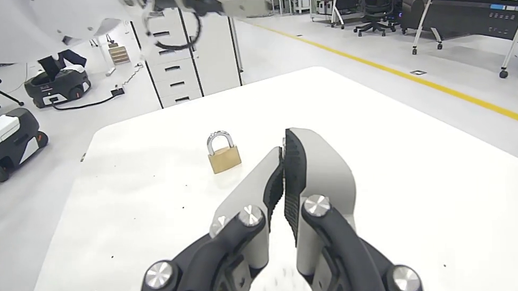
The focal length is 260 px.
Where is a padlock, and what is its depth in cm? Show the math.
Pixel: (221, 159)
Endpoints: (208, 155), (234, 145)
Apparent size = sqrt((234 - 208)^2 + (155 - 145)^2) = 28 px
Physical size ≈ 4.1 cm
Depth = focal length * physical size / apparent size = 260 * 4.1 / 28 = 38.1 cm
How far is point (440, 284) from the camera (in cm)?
20.4
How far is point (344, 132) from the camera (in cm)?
42.3
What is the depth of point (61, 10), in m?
0.282
